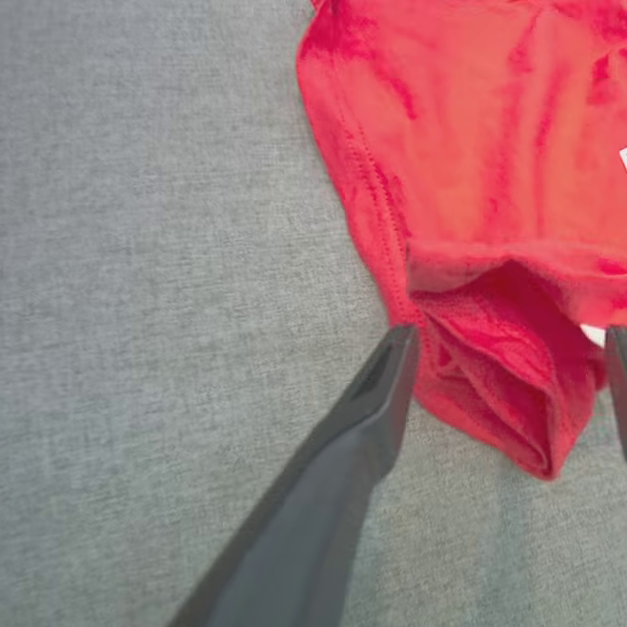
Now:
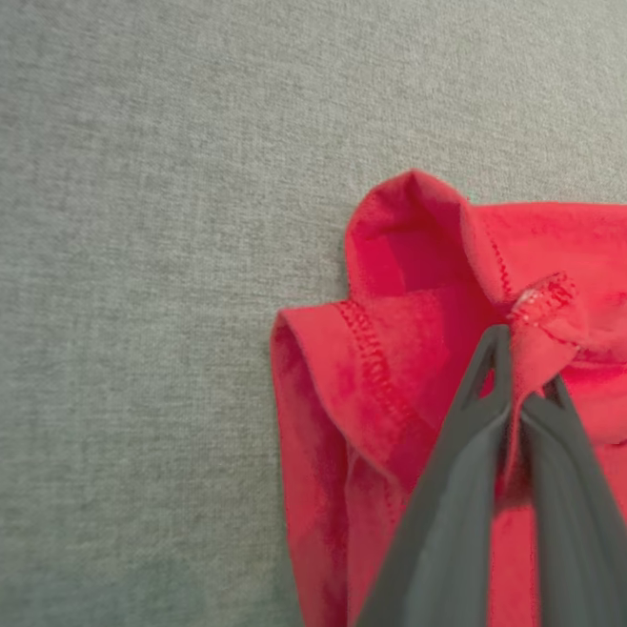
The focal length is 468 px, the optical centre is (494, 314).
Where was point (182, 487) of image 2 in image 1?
[361, 626]
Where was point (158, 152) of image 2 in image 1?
[269, 349]
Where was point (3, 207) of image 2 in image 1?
[173, 441]
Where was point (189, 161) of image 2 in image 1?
[294, 348]
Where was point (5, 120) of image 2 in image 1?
[151, 366]
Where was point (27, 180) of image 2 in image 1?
[183, 412]
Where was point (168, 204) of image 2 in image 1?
[289, 393]
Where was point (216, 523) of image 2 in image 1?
out of view
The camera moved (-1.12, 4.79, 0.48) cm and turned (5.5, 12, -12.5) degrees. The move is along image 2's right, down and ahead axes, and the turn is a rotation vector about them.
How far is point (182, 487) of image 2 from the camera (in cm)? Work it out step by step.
Match in image 1: (361, 626)
Lens distortion: too large to triangulate
Estimated depth ≈ 10.5 cm
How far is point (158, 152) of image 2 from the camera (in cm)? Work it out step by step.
Match in image 1: (269, 349)
Lens distortion: too large to triangulate
Estimated depth ≈ 12.1 cm
